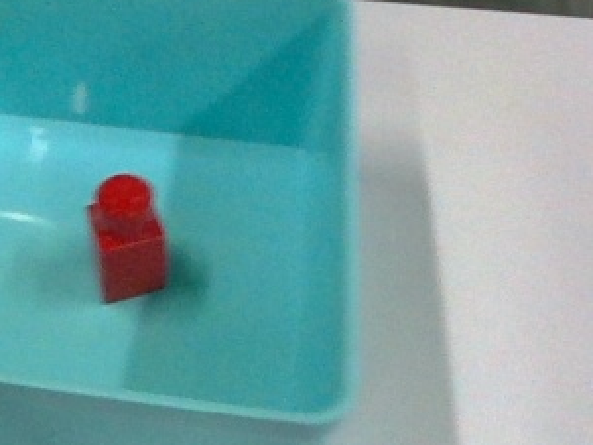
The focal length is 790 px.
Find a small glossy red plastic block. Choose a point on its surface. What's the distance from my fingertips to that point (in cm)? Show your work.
Where the fingertips would meet: pixel (266, 326), depth ≈ 10.1 cm
Small glossy red plastic block: pixel (131, 241), depth ≈ 35.5 cm
Ahead = object depth − fingertip depth = 35.5 − 10.1 = 25.4 cm
Right of the fingertips ≈ -3.8 cm
Down from the fingertips ≈ 1.9 cm
Straight-line distance = √(ahead² + right² + down²) = √(25.4² + (-3.8)² + 1.9²) = 25.8 cm
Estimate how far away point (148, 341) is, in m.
0.360
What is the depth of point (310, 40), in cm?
41.4
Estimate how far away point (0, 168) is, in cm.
44.2
